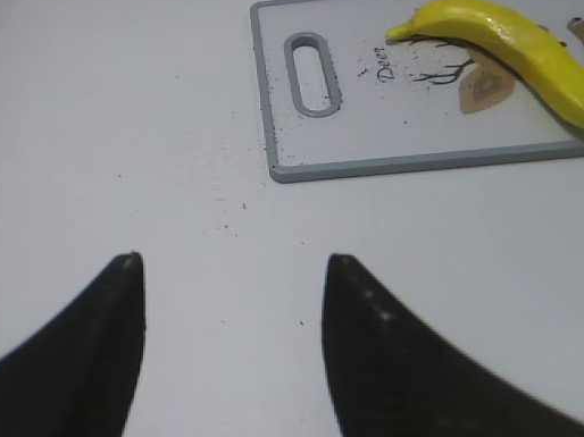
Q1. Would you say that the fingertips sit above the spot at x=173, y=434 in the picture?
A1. Yep

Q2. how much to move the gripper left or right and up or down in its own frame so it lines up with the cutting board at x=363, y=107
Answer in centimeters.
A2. right: 11.0, down: 5.7

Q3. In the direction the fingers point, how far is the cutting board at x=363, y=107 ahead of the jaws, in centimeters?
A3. 34.2

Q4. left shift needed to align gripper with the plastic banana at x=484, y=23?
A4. Nope

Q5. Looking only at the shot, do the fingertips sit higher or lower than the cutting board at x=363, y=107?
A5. Lower

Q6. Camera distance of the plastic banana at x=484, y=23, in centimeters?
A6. 47.0

